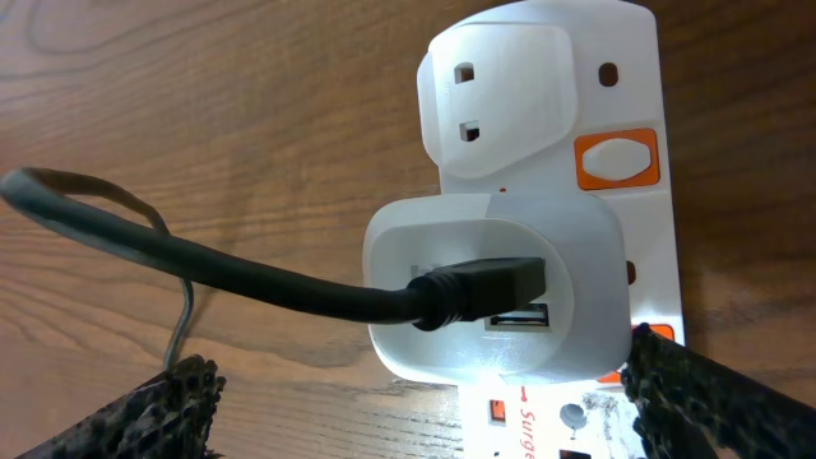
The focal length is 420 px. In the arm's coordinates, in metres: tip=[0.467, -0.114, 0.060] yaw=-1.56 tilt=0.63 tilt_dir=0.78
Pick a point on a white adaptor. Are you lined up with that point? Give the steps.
White adaptor: pixel (539, 74)
Where the gripper would land if it went straight down: (425, 364)
Error right in the picture ≈ 0.024 m
Error up in the picture ≈ 0.079 m
Picture right, in the arm's axes = (cos(yaw), sin(yaw)) = (cos(-1.56), sin(-1.56)) = (0.011, -1.000)
Picture up, in the arm's axes = (-sin(yaw), cos(yaw)) = (1.000, 0.011)
Move = error right × picture right + error up × picture up = 0.024 × (0.011, -1.000) + 0.079 × (1.000, 0.011) = (0.079, -0.023) m
Target = tip + move = (0.467, -0.114) + (0.079, -0.023) = (0.546, -0.137) m
Length of the move = √(0.079² + (-0.023)²) = 0.082 m
Lined up (within 0.02 m)? 0.082 ≥ 0.02, so no
